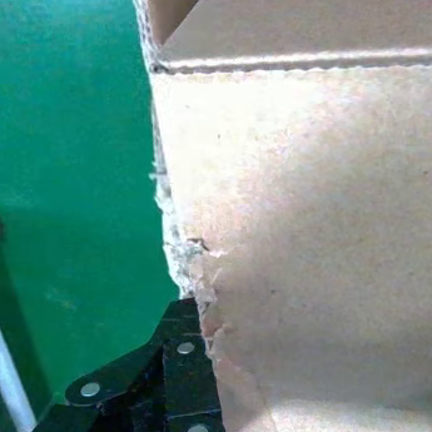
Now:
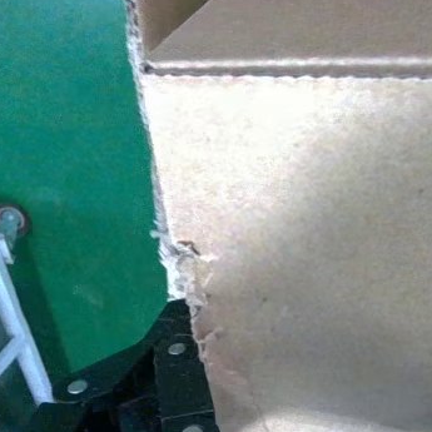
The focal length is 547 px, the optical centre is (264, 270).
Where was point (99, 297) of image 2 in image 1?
[73, 301]
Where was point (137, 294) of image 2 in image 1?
[110, 298]
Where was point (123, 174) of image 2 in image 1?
[96, 175]
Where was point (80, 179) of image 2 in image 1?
[53, 181]
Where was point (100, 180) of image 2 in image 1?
[73, 182]
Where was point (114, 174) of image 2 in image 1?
[87, 175]
